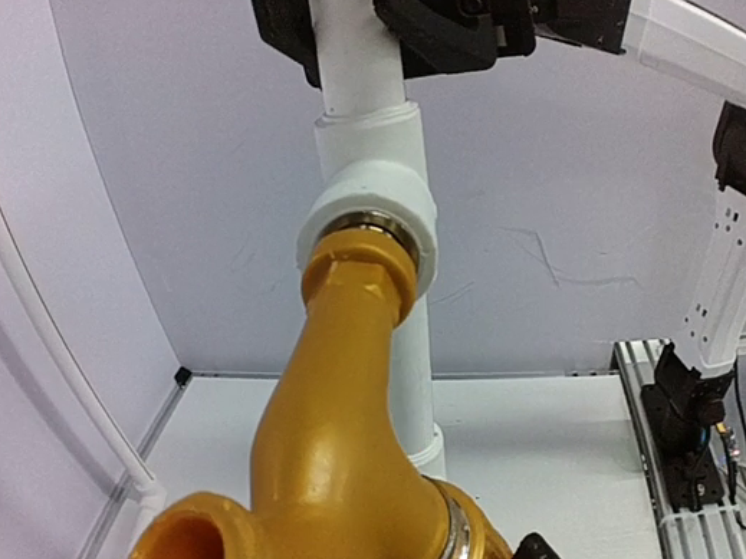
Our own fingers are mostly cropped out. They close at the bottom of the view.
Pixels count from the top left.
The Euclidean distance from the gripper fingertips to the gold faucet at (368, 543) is 0.037 metres.
